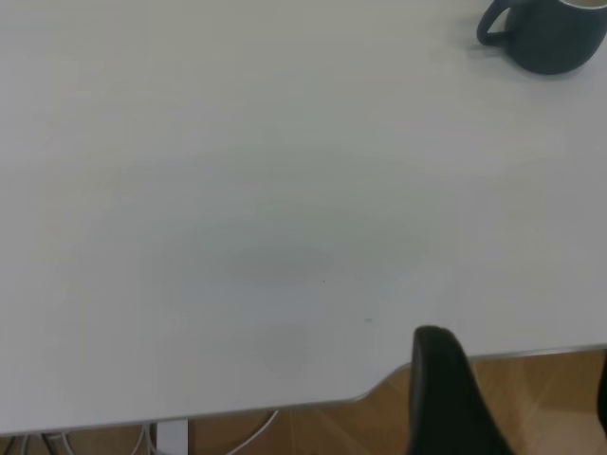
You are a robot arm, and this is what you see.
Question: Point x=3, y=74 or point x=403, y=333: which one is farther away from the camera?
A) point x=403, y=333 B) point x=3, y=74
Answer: B) point x=3, y=74

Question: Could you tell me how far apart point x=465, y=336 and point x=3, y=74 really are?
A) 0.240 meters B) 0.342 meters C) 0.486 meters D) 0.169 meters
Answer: C) 0.486 meters

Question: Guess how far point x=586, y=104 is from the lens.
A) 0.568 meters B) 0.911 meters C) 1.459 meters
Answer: A) 0.568 meters

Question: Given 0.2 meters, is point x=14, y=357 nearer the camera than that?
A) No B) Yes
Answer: A) No

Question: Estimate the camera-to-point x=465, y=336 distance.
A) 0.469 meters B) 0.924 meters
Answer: A) 0.469 meters

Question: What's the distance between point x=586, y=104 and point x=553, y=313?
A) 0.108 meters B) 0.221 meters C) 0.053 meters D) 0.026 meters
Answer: B) 0.221 meters

